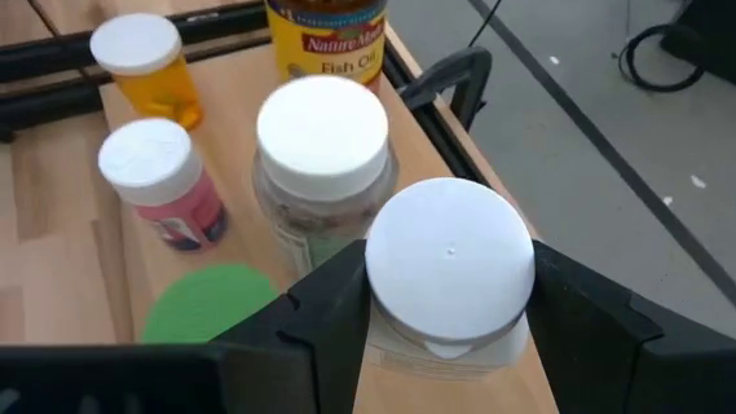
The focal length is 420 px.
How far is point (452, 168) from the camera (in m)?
0.329
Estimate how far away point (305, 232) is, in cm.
17.4
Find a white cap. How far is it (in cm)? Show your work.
Location: (324, 120)
Endpoints: (258, 138), (387, 138)
Span in the image = 387 - 258 = 129 px
Physical span ≈ 4.7 cm
Distance = focal length * physical span / span in the image = 420 * 4.7 / 129 = 15.3 cm
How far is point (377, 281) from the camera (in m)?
0.087
